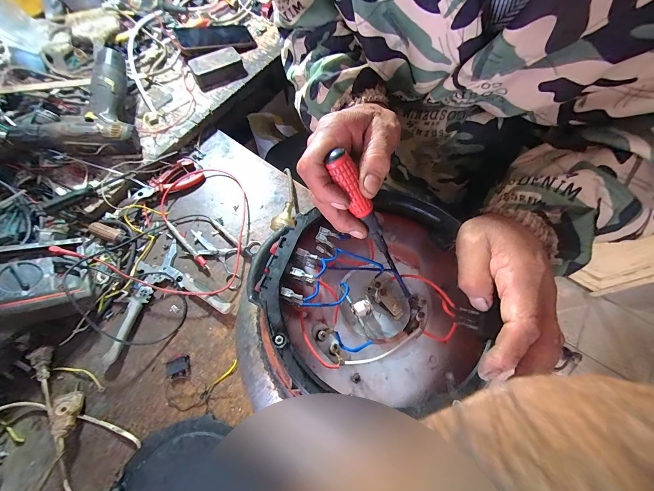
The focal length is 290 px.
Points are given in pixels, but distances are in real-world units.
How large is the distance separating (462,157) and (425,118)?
2.65 inches

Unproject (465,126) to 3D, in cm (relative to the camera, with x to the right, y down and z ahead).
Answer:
(16.4, -14.1, 34.0)

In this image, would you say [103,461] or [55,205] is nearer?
[103,461]

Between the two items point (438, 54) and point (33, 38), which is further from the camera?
point (33, 38)

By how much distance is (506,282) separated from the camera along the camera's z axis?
21.4 centimetres

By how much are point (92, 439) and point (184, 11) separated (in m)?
0.860

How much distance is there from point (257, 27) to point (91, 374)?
774 millimetres

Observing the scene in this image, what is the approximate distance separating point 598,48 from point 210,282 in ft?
1.603

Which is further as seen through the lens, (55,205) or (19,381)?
(55,205)

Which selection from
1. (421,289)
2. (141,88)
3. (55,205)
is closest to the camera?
(421,289)

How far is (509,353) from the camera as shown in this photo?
0.636ft

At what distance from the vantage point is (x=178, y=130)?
0.558 m

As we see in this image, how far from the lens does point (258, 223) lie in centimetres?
51.1

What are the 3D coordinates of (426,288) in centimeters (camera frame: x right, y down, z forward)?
(10.4, 4.5, 30.1)

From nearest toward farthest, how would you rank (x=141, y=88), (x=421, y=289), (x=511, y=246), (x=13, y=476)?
(x=511, y=246)
(x=421, y=289)
(x=13, y=476)
(x=141, y=88)

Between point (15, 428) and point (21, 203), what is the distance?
350 mm

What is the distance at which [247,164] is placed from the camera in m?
0.564

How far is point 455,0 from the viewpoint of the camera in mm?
186

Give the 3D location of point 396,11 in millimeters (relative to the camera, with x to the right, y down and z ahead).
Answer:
(54, -183, 225)

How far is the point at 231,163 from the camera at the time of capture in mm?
560

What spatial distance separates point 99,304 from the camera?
0.439 meters

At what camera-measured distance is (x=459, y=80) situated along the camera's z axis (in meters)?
0.224

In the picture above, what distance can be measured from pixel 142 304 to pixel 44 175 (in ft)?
0.983
